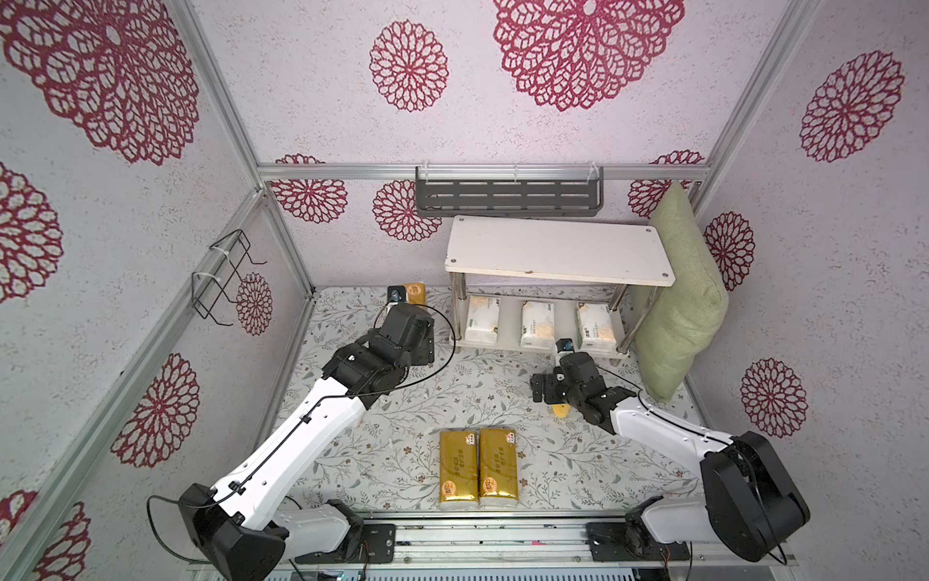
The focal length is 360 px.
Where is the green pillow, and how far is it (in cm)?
(678, 319), 77.6 cm
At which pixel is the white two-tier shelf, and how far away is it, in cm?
(625, 254), 82.6 cm
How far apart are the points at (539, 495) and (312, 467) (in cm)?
53.7
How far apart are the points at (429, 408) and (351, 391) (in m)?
0.519
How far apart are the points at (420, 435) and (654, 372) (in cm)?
61.3
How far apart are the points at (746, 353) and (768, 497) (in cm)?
53.1
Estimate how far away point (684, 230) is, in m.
0.856
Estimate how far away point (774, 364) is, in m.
0.791
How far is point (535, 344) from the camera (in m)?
0.982
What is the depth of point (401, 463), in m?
0.867
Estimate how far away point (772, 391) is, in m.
0.794
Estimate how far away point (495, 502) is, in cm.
77.6
